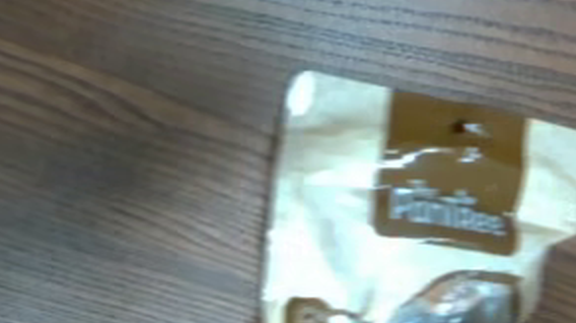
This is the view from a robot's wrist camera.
How far is the surface at [326, 274] away from the surface at [537, 150]?
A: 70mm
B: 118mm
C: 330mm
D: 197mm
B
What's the as-the-crow-flies distance from the surface at [172, 12] to the surface at [425, 282]?
A: 31mm
B: 55mm
C: 173mm
D: 98mm
C
please estimate depth for the surface at [434, 34]
A: 286mm
B: 132mm
A
